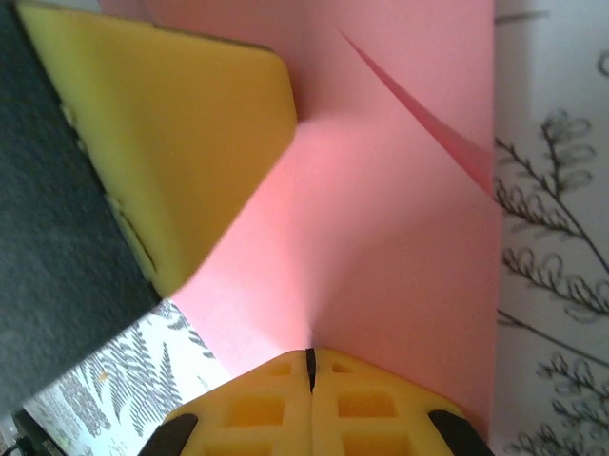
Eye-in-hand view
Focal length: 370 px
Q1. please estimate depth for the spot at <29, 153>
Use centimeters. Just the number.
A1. 3.6

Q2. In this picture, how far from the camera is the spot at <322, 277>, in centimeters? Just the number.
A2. 8.4

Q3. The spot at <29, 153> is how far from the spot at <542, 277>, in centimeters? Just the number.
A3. 6.9

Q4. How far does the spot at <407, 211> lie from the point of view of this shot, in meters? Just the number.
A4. 0.066

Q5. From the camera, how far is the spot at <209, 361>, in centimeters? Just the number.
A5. 12.7

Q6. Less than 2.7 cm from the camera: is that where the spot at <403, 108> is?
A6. No

